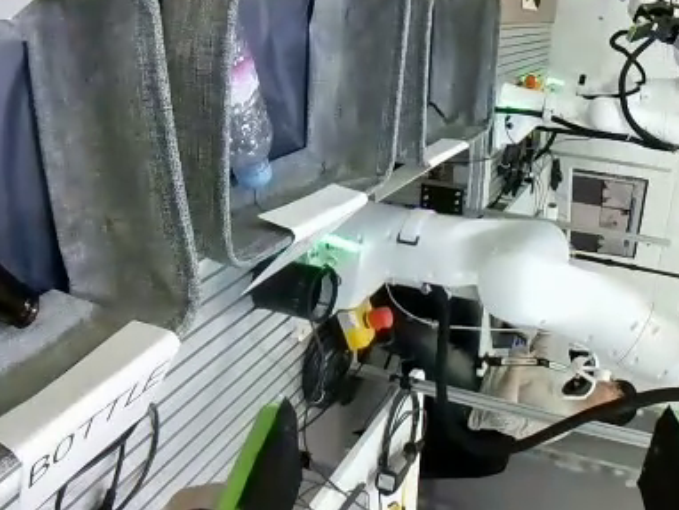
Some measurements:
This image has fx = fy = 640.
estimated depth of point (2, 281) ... 34.4 centimeters
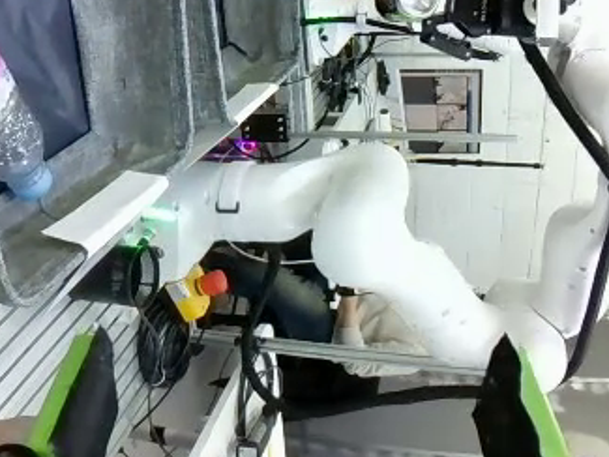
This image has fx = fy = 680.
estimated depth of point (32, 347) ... 77.1 centimeters
